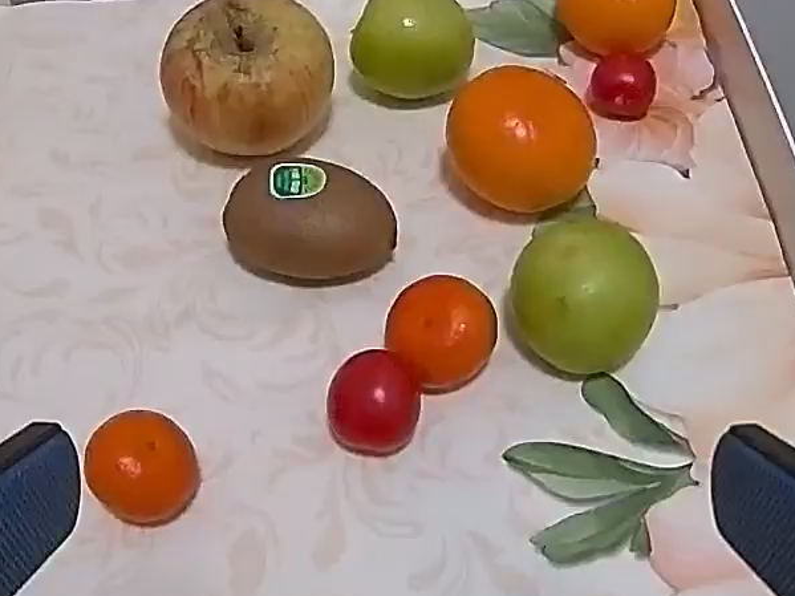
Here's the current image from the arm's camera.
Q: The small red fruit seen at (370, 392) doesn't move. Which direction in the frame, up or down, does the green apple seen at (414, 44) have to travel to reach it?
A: down
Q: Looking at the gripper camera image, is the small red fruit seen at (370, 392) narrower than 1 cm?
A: no
